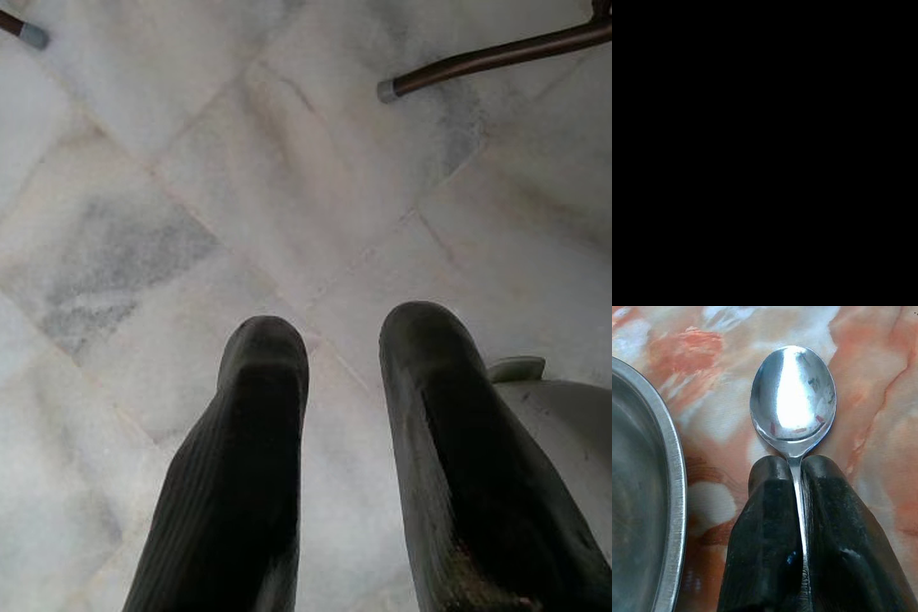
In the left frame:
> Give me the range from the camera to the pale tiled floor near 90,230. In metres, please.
about 0.667 m
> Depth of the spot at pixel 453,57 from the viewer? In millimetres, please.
about 605 mm
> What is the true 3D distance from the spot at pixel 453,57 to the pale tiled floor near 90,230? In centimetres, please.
about 49.4 cm
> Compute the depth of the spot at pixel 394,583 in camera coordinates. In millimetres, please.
about 634 mm
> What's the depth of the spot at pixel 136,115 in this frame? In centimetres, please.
about 65.7 cm
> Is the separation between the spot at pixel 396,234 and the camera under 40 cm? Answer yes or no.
no
